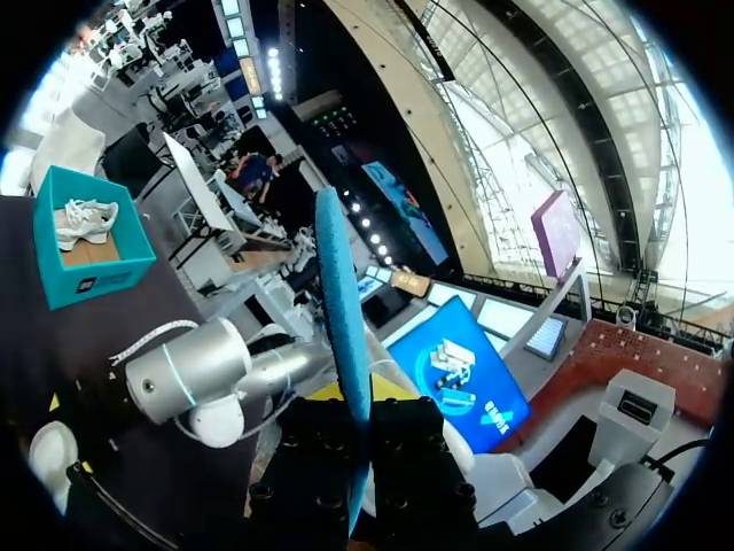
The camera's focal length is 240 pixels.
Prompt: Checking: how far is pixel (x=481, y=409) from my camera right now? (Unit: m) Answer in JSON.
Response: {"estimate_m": 1.237}

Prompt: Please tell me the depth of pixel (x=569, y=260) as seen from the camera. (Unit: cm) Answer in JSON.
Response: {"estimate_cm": 166.0}

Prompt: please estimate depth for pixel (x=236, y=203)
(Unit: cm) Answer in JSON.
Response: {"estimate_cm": 276.1}

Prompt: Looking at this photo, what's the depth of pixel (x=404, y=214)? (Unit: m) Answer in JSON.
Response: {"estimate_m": 6.210}

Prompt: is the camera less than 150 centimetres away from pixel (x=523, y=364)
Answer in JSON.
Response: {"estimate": false}

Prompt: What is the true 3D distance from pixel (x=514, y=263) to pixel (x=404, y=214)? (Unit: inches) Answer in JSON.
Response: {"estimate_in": 121.7}

